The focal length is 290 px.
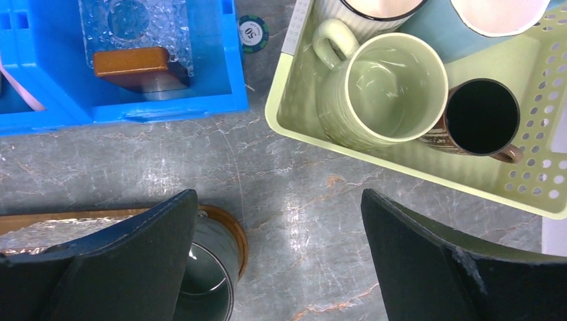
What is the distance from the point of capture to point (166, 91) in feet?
1.008

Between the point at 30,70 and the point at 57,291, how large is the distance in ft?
0.703

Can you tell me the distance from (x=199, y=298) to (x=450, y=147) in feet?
0.901

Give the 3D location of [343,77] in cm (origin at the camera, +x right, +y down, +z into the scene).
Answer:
(5.1, -7.0, 24.1)

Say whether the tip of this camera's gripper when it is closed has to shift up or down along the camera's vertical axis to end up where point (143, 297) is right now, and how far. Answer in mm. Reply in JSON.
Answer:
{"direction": "down", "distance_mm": 26}

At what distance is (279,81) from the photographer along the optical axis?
23.8 centimetres

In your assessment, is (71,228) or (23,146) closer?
(71,228)

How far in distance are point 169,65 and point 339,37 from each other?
0.145 meters

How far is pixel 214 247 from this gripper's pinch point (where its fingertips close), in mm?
101

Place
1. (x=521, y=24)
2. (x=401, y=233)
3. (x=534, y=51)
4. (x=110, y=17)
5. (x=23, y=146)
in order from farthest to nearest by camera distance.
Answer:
(x=534, y=51), (x=23, y=146), (x=110, y=17), (x=521, y=24), (x=401, y=233)

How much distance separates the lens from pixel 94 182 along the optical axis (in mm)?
312

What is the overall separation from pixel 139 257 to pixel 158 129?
0.252 m

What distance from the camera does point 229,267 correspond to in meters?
0.221

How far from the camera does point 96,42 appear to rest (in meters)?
0.239

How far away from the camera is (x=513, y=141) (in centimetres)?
32.9

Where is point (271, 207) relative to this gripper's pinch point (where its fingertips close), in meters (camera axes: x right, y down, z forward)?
(-0.011, 0.035, 0.177)

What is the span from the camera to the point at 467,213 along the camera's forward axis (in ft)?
1.124

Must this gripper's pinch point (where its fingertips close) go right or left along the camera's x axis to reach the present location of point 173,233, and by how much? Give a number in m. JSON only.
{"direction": "left", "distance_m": 0.042}

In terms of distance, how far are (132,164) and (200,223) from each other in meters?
0.119

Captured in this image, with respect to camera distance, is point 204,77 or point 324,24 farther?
point 204,77

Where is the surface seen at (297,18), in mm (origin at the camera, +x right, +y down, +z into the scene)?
(13, -118, 237)

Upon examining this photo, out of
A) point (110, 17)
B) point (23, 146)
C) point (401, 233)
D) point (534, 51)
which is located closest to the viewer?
point (401, 233)

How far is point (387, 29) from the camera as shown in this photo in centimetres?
24.2

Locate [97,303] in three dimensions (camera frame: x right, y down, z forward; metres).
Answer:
(-0.044, 0.034, 0.068)

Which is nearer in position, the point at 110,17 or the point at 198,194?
the point at 110,17

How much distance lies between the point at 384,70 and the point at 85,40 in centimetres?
28.7

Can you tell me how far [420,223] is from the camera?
95 millimetres
